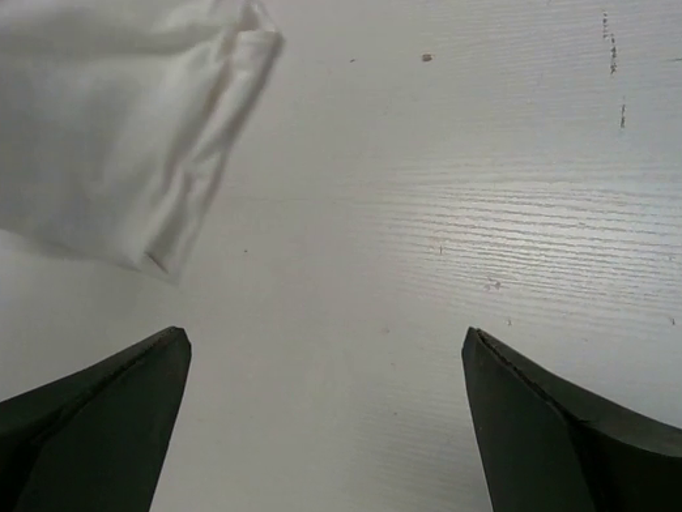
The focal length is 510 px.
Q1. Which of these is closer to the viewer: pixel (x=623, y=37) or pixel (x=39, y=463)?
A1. pixel (x=39, y=463)

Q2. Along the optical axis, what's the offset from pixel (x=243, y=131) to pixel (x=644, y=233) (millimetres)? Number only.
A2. -139

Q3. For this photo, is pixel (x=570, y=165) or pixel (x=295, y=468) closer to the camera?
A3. pixel (x=570, y=165)

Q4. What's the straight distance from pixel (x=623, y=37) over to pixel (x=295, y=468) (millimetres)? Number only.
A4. 333

